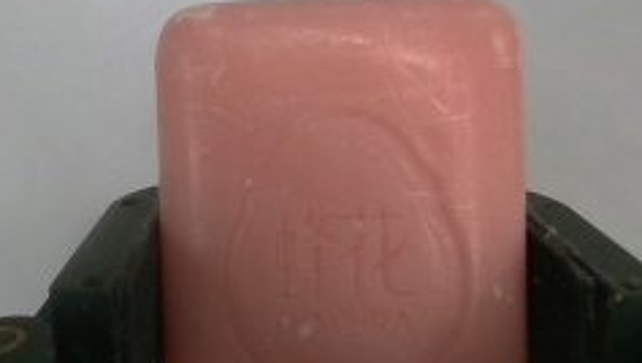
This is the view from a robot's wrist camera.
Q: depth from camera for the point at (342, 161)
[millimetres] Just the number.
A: 78
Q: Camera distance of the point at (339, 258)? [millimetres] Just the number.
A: 78
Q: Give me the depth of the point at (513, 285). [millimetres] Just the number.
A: 82
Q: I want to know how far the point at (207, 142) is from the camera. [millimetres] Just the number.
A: 79
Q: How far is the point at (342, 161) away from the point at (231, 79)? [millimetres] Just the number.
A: 18
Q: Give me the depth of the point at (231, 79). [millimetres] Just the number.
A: 79
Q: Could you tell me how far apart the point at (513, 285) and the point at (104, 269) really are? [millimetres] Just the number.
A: 54
